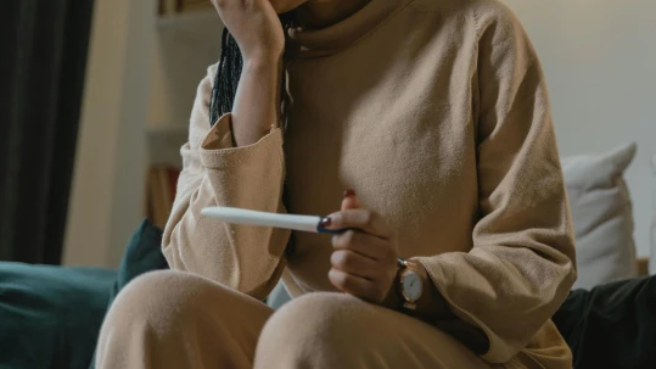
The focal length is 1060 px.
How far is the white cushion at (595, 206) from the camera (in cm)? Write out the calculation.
Opposite edges: (599, 153), (612, 282)
Physical span ≈ 23.0 cm
Apparent span = √((612 − 599)² + (282 − 153)²) = 130 px
Distance = focal length × physical span ÷ apparent span = 1060 × 23.0 ÷ 130 = 187.5 cm
